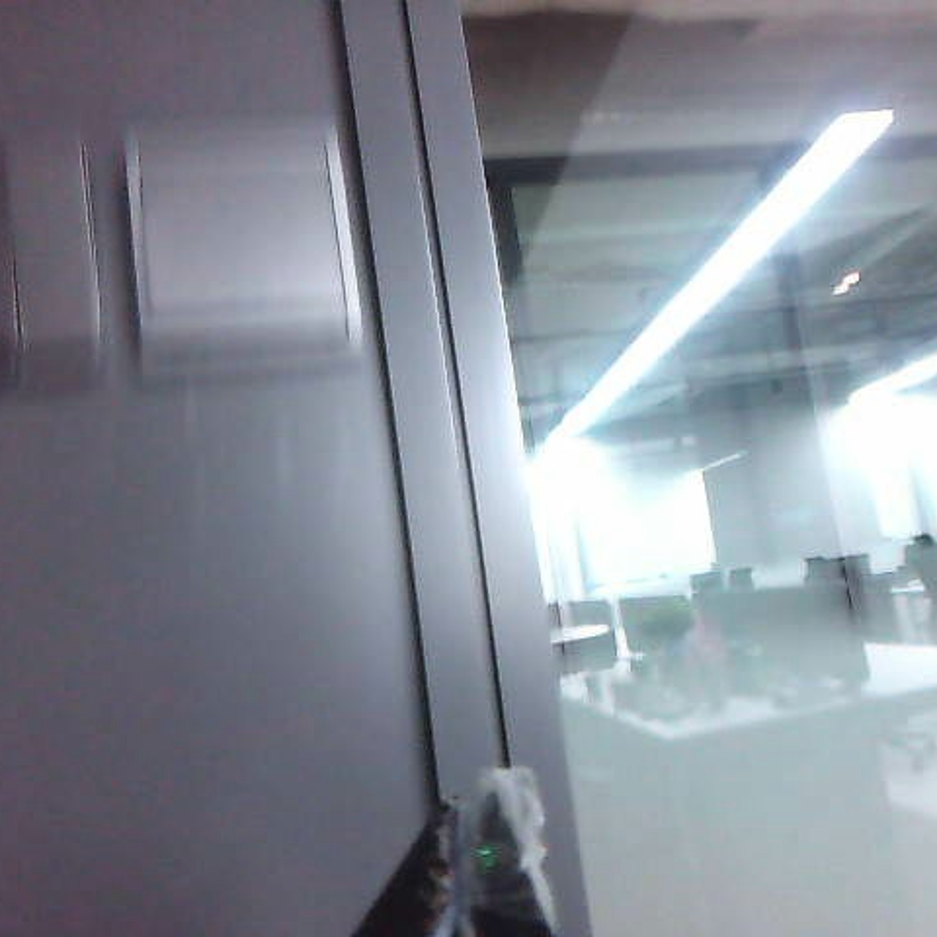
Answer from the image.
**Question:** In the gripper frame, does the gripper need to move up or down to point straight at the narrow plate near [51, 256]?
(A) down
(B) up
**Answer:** A

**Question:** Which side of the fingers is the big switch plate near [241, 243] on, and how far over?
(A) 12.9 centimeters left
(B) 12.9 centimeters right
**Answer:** A

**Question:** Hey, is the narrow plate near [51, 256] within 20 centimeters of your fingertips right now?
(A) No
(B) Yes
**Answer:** A

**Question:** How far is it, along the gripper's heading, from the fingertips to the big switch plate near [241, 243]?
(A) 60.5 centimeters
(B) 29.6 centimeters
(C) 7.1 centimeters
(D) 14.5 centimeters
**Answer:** B

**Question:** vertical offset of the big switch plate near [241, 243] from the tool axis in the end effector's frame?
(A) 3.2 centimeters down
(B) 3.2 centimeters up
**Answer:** A

